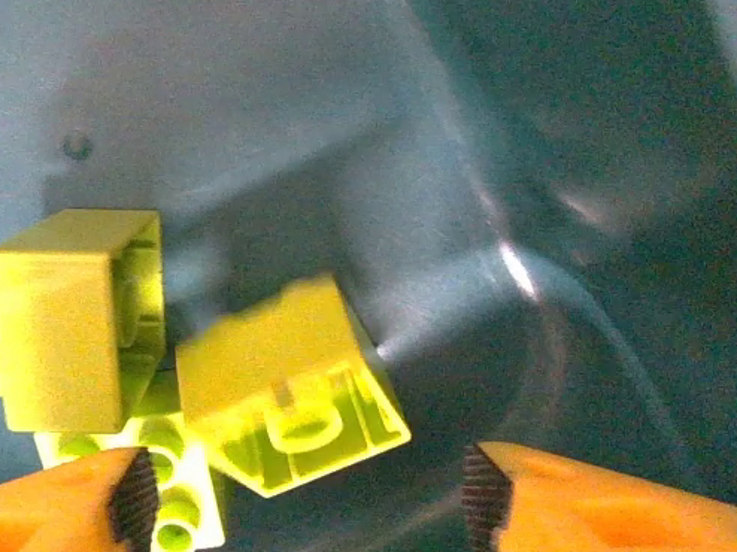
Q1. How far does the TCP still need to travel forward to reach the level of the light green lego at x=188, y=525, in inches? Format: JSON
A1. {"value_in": 0.4}

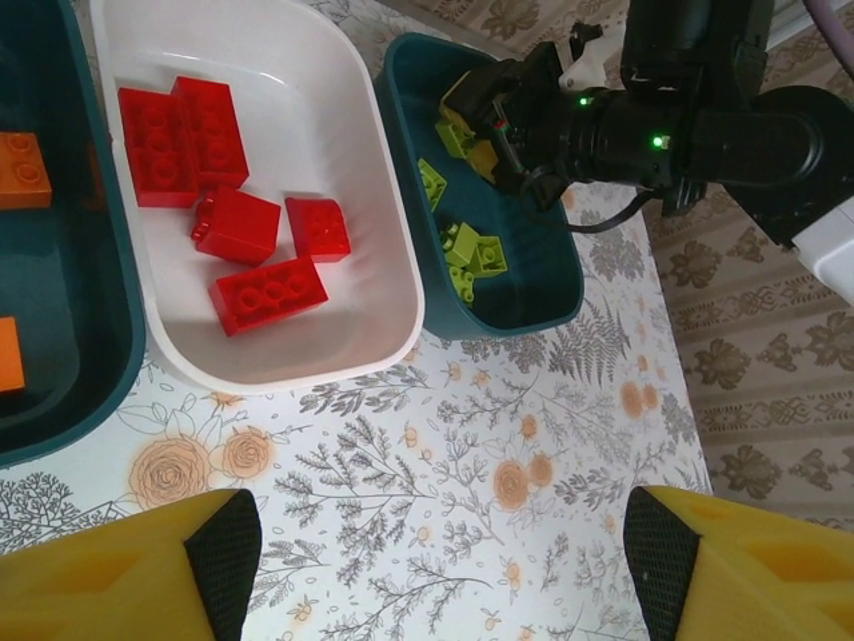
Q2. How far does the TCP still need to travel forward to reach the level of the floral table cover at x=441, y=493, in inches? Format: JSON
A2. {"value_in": 8.7}

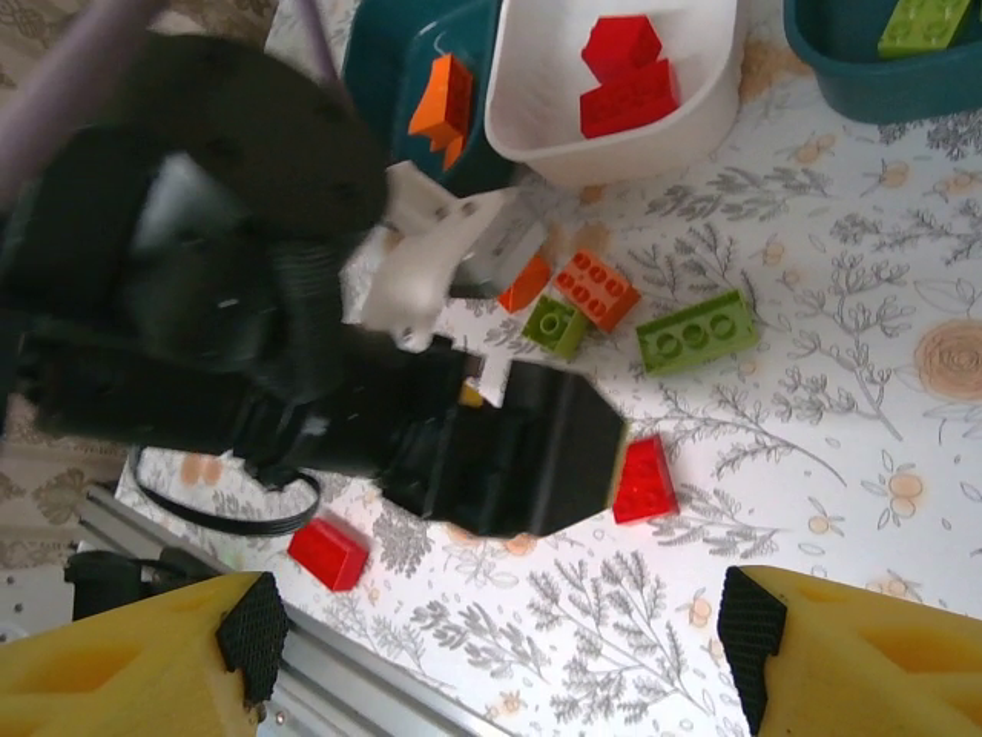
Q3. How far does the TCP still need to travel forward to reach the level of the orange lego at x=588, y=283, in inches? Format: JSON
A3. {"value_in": 11.8}

